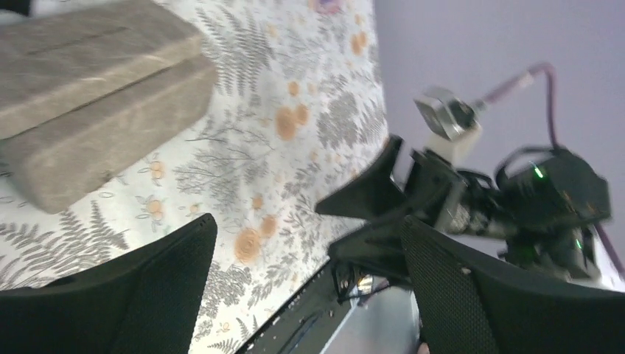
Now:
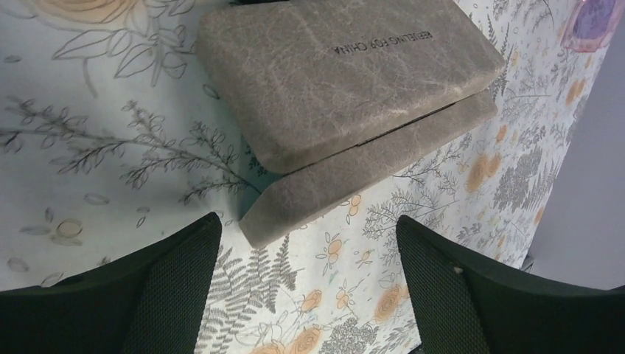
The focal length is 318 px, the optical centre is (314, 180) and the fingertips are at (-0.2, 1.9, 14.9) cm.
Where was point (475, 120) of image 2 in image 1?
[191, 75]
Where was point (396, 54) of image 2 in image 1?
[90, 45]
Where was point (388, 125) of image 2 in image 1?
[90, 90]
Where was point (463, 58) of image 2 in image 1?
[156, 36]
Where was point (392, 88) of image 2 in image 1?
[83, 66]
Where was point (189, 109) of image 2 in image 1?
out of view
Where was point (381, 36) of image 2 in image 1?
[76, 37]
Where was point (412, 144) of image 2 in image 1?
[129, 100]
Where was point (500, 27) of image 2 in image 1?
[237, 11]
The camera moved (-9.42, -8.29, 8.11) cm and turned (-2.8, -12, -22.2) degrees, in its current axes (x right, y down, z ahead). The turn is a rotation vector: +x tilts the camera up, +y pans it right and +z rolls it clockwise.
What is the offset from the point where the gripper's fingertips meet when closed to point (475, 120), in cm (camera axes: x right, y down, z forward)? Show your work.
In image 1: (191, 75)
Lens distortion: small
Corrected for the turn = (191, 75) rotated by (2.8, 12, 22.2) degrees = (309, 37)
Disparity in x = 309 − 475 = -166 px
Pixels from centre = 309 − 314 = -5 px
Depth = (focal length × move right − pixels from centre × move ahead) ÷ disparity = (318 × (-9.42) − (-5) × 8.11) ÷ (-166) = (-2995.56 − (-40.55)) ÷ (-166) = -2955.01 ÷ (-166) = 17.8 cm
Right of the camera = (x − centre x) × depth ÷ focal length = (475 − 314) × 17.8 ÷ 318 = 9.0 cm
Down from the camera = (y − centre y) × depth ÷ focal length = (120 − 180) × 17.8 ÷ 318 = -3.4 cm
From the fingertips = (right, down, depth) − fingertips = (9.0, -3.4, 17.8) − (-0.2, 1.9, 14.9) = (9.2, -5.3, 2.9) cm
Is that point where the fingertips would close? no
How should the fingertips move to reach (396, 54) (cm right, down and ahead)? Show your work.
In image 1: (90, 45)
Lens distortion: small
Corrected for the turn = (90, 45) rotated by (2.8, 12, 22.2) degrees = (235, -17)
Disparity in x = 235 − 396 = -161 px
Pixels from centre = 235 − 314 = -79 px
Depth = (focal length × move right − pixels from centre × move ahead) ÷ disparity = (318 × (-9.42) − (-79) × 8.11) ÷ (-161) = (-2995.56 − (-640.69)) ÷ (-161) = -2354.87 ÷ (-161) = 14.6 cm
Right of the camera = (x − centre x) × depth ÷ focal length = (396 − 314) × 14.6 ÷ 318 = 3.8 cm
Down from the camera = (y − centre y) × depth ÷ focal length = (54 − 180) × 14.6 ÷ 318 = -5.8 cm
From the fingertips = (right, down, depth) − fingertips = (3.8, -5.8, 14.6) − (-0.2, 1.9, 14.9) = (4.0, -7.7, -0.3) cm
Is that point where the fingertips would close? no
